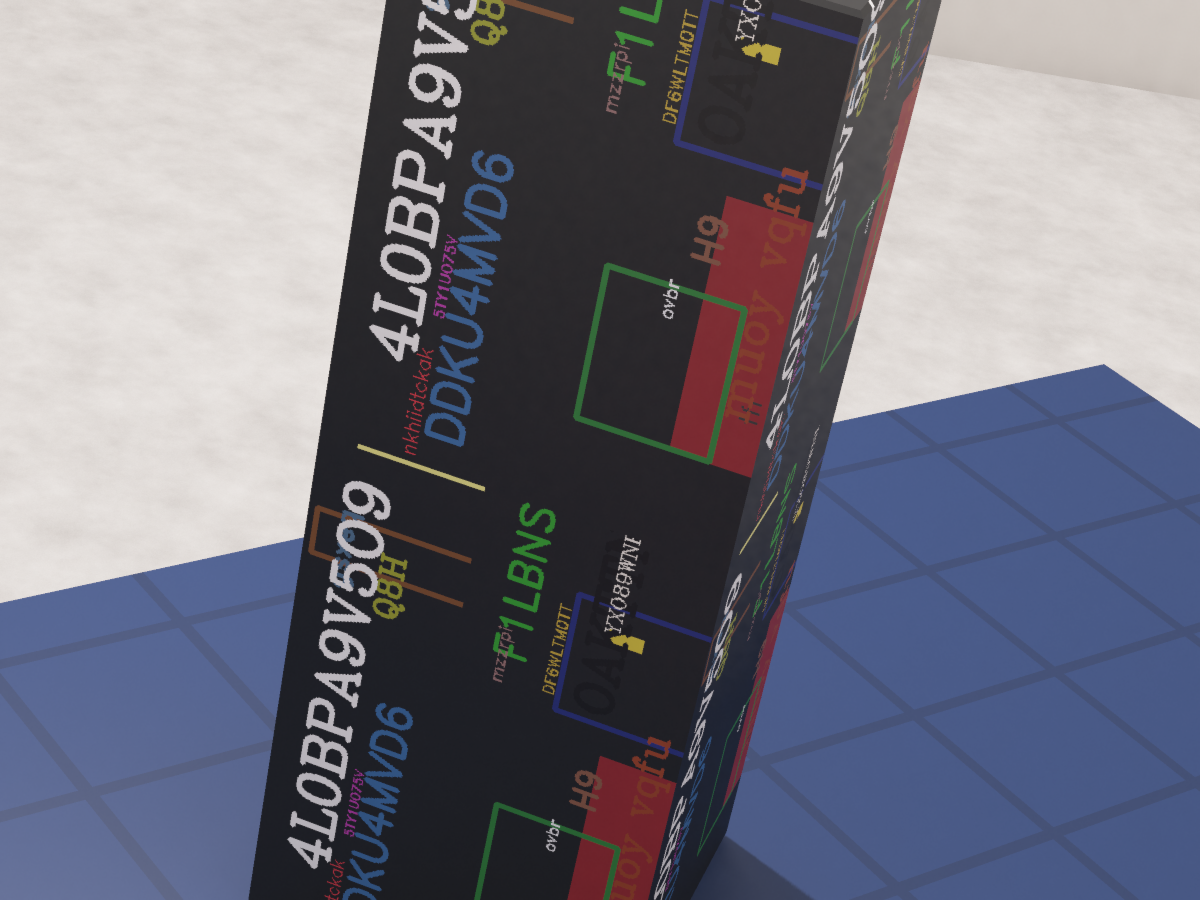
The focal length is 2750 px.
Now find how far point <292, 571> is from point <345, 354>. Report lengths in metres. 0.157
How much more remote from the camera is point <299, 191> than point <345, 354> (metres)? 2.218
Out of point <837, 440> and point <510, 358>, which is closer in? point <510, 358>
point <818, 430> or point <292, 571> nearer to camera point <818, 430>
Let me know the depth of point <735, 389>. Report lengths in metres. 0.401
